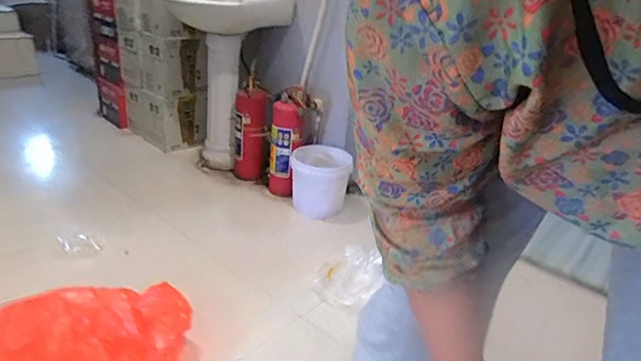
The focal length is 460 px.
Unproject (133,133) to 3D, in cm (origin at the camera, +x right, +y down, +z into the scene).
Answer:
(-90.5, -22.9, 222.3)

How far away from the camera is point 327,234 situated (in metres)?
1.666

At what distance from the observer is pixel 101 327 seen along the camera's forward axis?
3.505 feet

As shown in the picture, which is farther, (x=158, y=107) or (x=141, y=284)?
(x=158, y=107)

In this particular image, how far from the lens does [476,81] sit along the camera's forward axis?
0.222 meters

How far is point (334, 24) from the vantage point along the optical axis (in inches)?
70.96

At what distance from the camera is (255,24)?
6.058 ft

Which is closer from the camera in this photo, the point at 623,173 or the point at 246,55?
the point at 623,173

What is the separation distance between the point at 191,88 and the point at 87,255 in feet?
3.350

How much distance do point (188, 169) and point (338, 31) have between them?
0.891 meters

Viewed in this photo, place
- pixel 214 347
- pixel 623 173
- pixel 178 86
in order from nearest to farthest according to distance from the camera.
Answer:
pixel 623 173, pixel 214 347, pixel 178 86

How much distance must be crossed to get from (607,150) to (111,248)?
59.83 inches

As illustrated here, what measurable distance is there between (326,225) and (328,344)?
0.599 metres

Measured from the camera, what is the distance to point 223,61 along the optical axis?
1.899m

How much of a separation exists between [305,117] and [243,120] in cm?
27.3

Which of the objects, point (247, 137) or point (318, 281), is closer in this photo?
point (318, 281)

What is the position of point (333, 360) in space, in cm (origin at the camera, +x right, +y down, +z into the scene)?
(3.1, 45.0, 114.5)

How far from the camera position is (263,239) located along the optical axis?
166.5cm

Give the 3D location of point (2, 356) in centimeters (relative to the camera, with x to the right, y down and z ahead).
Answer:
(-66.9, 37.0, 96.6)

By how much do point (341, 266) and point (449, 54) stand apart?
1.319 meters

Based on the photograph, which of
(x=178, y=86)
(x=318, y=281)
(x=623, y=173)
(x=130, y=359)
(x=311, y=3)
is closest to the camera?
(x=623, y=173)

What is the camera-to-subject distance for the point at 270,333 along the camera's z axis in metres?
1.191

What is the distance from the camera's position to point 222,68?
6.285 feet
